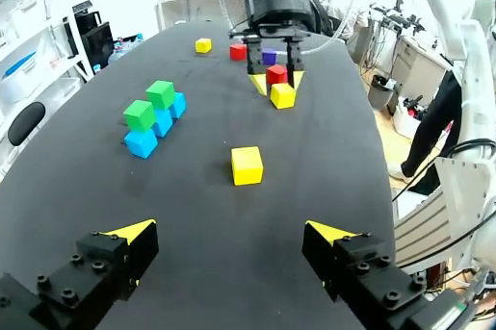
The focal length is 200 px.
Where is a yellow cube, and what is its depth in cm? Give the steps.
Position in the image: (247, 165)
Edge pixels: (245, 148), (249, 184)
Apparent size = sqrt((249 - 245)**2 + (184 - 148)**2) = 36 px
Physical size ~ 4.1 cm
Distance from the camera = focal length * physical size / apparent size = 200 * 4.1 / 36 = 22.8 cm
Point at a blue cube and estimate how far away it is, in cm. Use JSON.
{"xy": [142, 144], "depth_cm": 24.1}
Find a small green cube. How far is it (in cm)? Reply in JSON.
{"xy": [161, 92], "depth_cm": 25.5}
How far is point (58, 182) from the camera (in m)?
0.23
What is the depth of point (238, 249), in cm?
18.0
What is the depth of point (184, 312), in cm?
13.7
